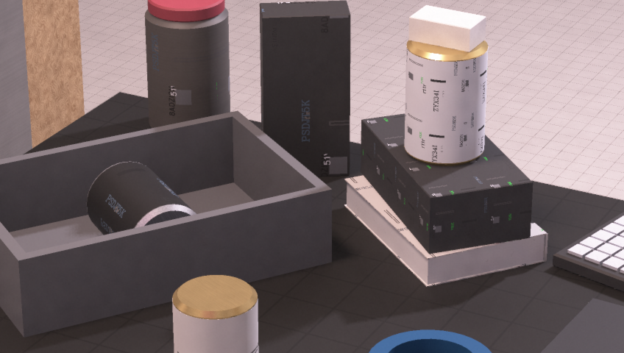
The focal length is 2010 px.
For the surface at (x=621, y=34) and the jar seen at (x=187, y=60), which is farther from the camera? The surface at (x=621, y=34)
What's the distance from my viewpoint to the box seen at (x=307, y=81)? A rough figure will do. 198 centimetres
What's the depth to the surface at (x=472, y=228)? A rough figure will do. 181 centimetres
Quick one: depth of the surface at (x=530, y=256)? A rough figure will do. 185 centimetres
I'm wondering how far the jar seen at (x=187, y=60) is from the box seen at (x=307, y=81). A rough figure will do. 15 centimetres
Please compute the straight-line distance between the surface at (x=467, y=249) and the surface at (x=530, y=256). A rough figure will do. 7 centimetres
